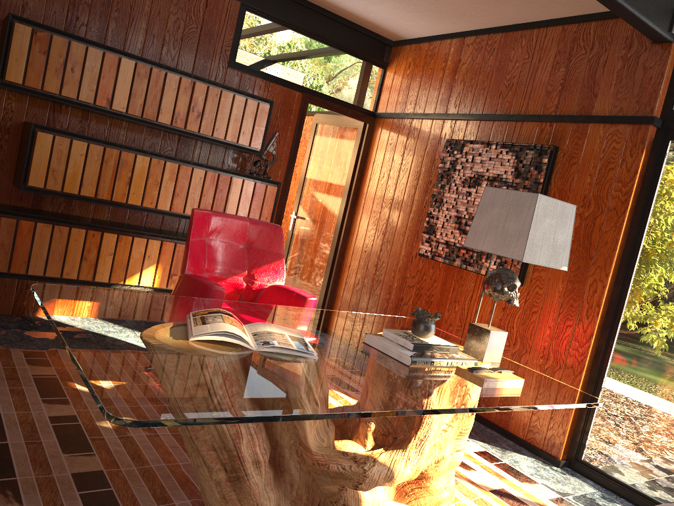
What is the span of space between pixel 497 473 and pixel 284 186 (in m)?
2.64

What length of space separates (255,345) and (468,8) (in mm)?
2917

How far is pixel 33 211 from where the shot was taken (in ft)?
11.5

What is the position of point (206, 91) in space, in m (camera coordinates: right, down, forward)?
(-0.86, -1.05, 3.82)

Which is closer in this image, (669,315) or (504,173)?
(669,315)

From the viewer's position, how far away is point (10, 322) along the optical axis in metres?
3.55

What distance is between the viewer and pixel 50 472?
2.06 meters

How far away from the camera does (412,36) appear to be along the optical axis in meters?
4.68

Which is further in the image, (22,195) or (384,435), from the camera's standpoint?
(22,195)

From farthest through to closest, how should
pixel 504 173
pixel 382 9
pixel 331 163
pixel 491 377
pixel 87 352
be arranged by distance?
pixel 331 163
pixel 382 9
pixel 504 173
pixel 491 377
pixel 87 352

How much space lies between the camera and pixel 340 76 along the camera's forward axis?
4744 mm

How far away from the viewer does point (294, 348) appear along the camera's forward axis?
1924mm

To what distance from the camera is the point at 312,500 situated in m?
2.21

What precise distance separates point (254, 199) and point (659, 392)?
2.74 m

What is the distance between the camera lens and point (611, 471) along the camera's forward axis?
10.2 ft

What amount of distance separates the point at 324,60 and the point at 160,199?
1793 millimetres

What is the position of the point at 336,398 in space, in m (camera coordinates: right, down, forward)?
(0.00, 0.40, 1.59)

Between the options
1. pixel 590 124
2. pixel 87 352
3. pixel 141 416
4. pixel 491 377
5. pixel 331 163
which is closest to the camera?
pixel 141 416

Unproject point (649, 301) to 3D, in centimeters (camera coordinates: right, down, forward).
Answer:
(164, 25, 306)

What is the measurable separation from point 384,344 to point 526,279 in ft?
5.52

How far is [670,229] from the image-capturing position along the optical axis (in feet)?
9.94

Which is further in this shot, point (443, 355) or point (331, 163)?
point (331, 163)

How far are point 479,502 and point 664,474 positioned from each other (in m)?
1.05
